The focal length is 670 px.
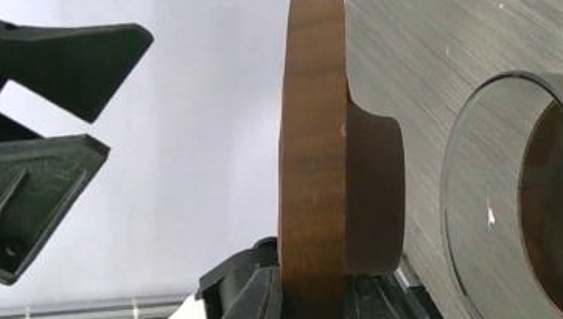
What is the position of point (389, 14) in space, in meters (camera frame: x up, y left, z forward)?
(0.119, -0.090, 0.561)

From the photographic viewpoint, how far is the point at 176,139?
804 mm

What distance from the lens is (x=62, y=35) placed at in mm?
379

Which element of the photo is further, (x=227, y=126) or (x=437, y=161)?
(x=227, y=126)

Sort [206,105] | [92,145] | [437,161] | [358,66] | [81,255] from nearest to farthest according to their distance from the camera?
1. [92,145]
2. [437,161]
3. [358,66]
4. [206,105]
5. [81,255]

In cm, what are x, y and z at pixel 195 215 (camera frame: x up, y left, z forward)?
(-7.2, 10.8, 86.4)

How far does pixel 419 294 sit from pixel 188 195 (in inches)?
16.20

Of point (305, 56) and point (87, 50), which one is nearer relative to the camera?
point (305, 56)

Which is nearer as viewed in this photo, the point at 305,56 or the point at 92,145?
the point at 305,56

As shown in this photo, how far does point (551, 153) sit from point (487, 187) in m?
0.02

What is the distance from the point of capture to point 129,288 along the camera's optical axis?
0.90 metres

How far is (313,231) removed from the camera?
0.408 feet

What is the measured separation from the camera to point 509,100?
177 millimetres

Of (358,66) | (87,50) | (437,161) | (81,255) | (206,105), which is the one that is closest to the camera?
(87,50)

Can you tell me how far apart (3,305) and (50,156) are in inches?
25.83

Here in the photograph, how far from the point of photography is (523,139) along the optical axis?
183 millimetres

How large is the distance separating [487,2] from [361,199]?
267 millimetres

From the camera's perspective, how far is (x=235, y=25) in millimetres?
752

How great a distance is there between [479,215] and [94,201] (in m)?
0.69

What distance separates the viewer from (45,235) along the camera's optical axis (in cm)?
31.3

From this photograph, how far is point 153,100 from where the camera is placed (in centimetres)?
77.4

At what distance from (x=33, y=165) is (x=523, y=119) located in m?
0.20

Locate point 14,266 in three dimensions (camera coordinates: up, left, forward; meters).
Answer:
(-0.050, 0.122, 0.313)
